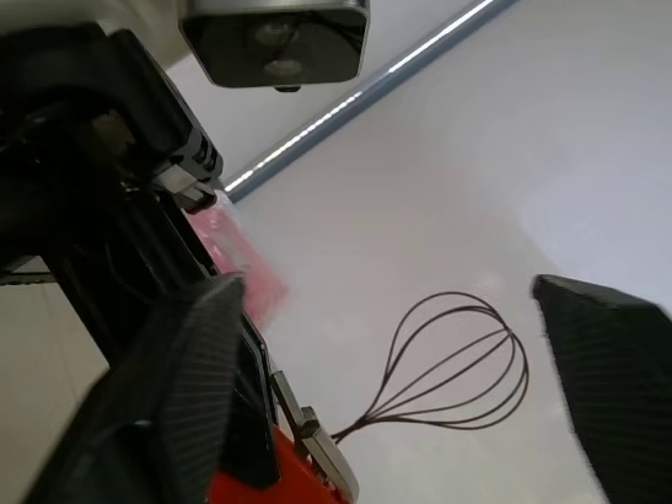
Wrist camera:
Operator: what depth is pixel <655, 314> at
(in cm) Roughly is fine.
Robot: Looks like 7 cm.
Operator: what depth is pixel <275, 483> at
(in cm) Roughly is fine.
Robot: Looks like 11 cm.
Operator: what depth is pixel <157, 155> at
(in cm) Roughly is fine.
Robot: Looks like 10 cm.
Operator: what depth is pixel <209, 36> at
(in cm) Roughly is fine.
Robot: Looks like 10 cm.
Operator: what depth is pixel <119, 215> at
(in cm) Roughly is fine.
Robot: Looks like 11 cm.
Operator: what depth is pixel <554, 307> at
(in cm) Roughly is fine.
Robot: Looks like 10 cm.
